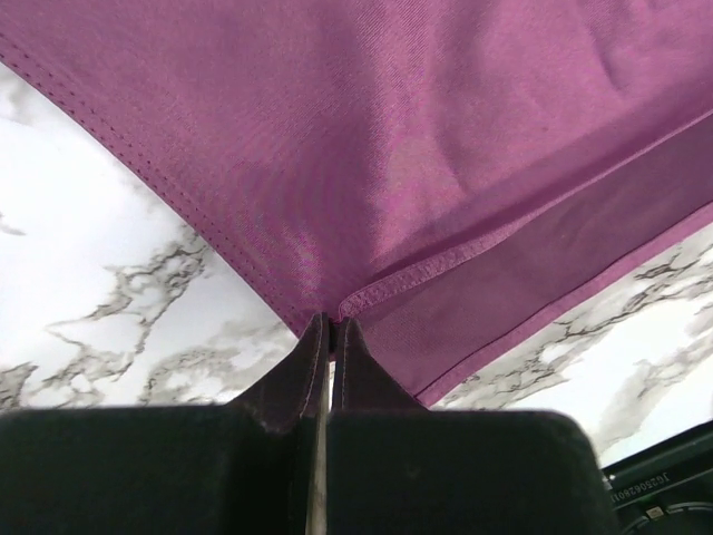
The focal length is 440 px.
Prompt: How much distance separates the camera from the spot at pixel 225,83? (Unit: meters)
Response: 0.134 meters

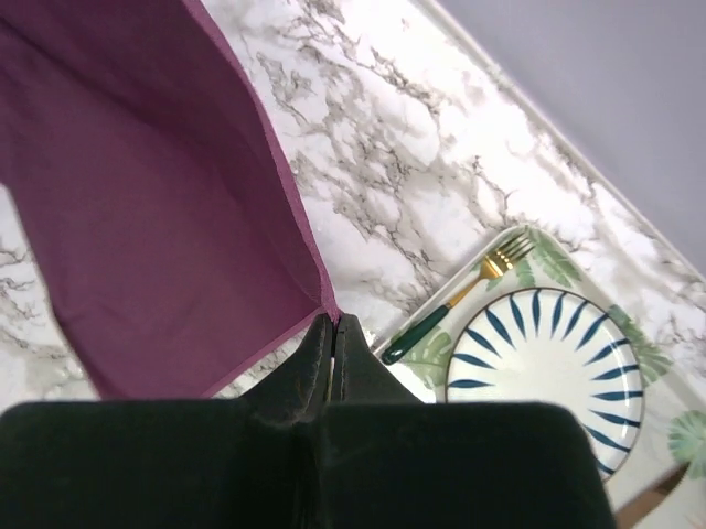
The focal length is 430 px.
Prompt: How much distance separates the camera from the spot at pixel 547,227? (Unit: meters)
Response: 0.464 meters

